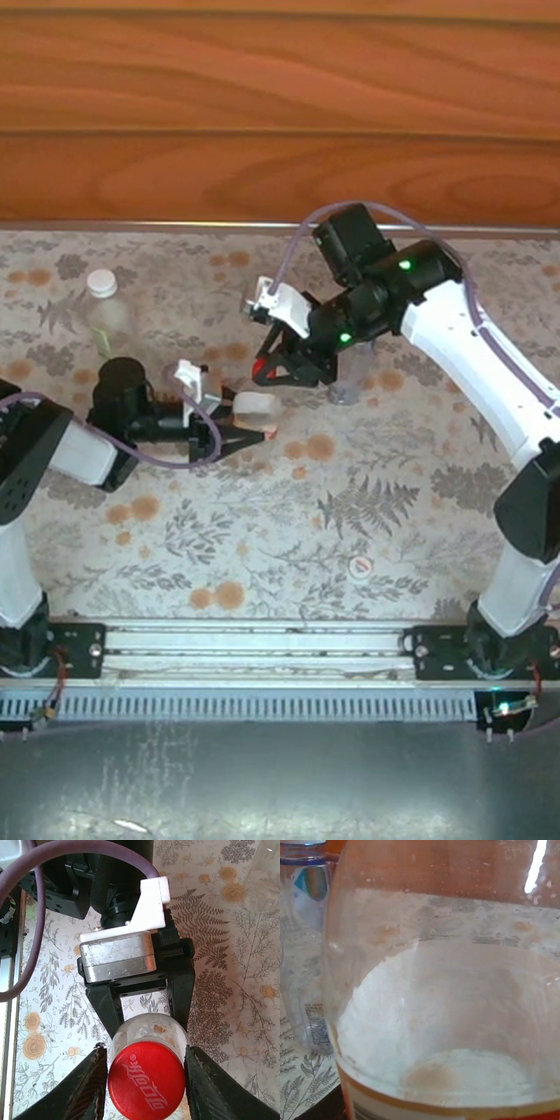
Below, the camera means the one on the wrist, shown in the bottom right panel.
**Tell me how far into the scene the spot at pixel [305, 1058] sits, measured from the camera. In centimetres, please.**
26.6

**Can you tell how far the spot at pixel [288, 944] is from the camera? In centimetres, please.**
21.3

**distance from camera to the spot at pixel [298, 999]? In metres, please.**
0.237

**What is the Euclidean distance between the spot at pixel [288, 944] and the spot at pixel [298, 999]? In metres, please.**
0.045

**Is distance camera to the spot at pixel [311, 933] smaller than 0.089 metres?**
No

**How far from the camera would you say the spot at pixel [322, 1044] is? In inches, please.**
10.4

